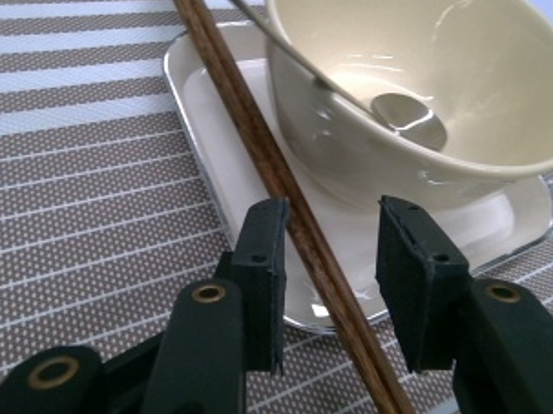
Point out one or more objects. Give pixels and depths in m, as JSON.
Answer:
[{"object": "white square plate", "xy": [218, 137], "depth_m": 0.176}]

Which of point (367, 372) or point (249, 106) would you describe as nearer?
point (367, 372)

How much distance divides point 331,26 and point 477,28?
0.215ft

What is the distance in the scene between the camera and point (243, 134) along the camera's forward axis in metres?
0.15

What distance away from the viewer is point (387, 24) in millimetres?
179

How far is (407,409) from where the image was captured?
0.370 feet

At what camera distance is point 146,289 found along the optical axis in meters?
0.14

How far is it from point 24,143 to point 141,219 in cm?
5.6

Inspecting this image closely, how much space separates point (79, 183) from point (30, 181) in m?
0.02

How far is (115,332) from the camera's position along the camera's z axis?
0.13 metres

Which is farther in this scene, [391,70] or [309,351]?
[391,70]

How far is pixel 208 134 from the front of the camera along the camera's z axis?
176 millimetres

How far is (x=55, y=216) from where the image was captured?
145 mm

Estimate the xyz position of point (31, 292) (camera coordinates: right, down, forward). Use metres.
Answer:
(-0.079, 0.028, 0.130)

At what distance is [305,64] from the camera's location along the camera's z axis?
10.8 centimetres

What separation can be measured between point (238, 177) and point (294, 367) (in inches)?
3.05

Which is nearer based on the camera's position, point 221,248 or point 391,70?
point 221,248

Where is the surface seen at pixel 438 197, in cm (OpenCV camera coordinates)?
(5.2, -0.3, 12.4)
